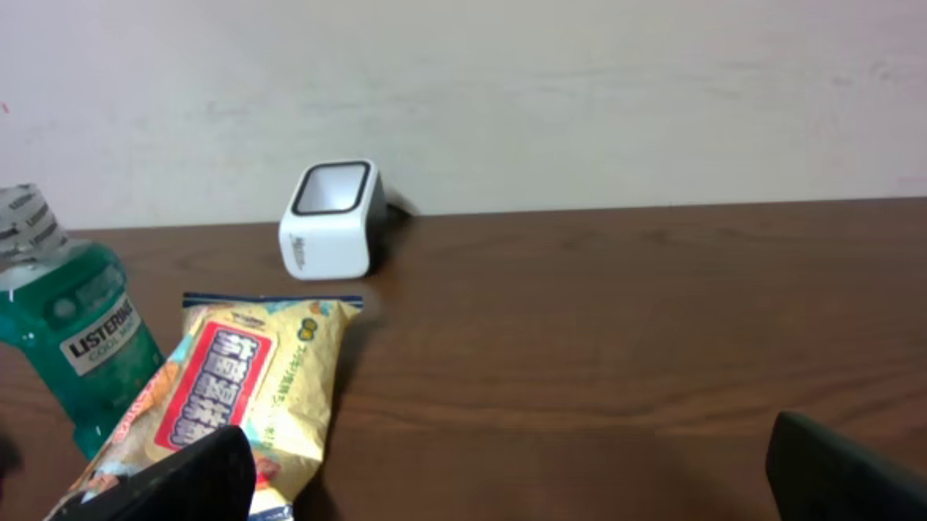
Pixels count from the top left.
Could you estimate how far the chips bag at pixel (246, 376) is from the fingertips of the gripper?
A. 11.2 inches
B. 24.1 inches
A.
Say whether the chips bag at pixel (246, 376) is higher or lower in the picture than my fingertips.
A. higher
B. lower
A.
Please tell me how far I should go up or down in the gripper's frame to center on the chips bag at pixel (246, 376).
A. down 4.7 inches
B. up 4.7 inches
A.
